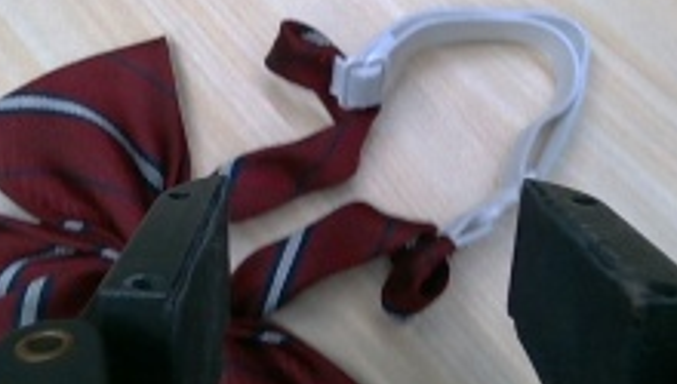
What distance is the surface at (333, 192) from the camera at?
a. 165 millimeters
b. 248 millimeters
a
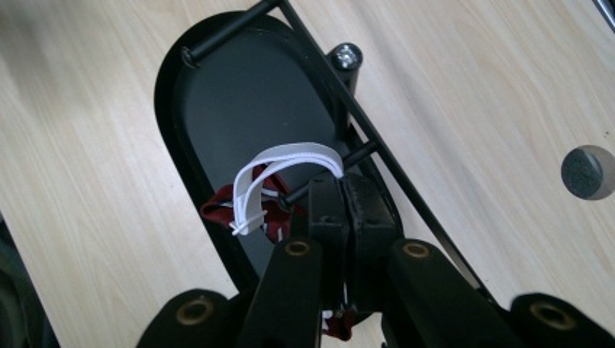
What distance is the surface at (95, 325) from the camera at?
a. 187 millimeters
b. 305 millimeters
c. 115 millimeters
b
